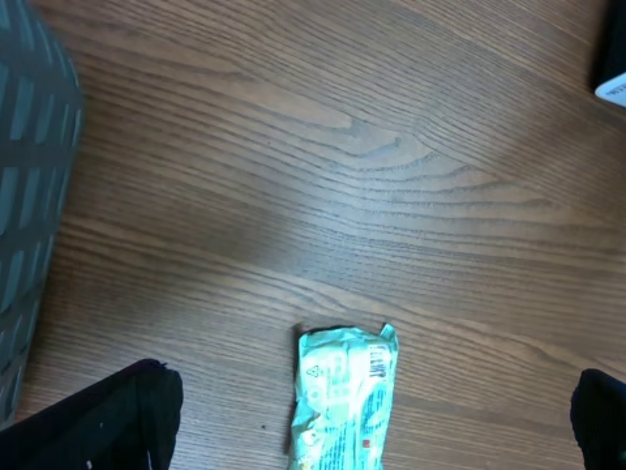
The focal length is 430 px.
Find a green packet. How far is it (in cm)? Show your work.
Pixel: (346, 377)
Opposite edges: (297, 393), (392, 402)
Size in pixels = sqrt((392 - 297)**2 + (402 - 393)**2) = 95 px
True size ~ 7.1 cm
Depth = focal length * true size / size in pixels = 430 * 7.1 / 95 = 32.1 cm
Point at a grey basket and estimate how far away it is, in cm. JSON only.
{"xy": [18, 102], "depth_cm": 15.0}
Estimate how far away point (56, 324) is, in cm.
27.0
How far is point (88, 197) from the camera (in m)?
0.27
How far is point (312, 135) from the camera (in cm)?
30.1
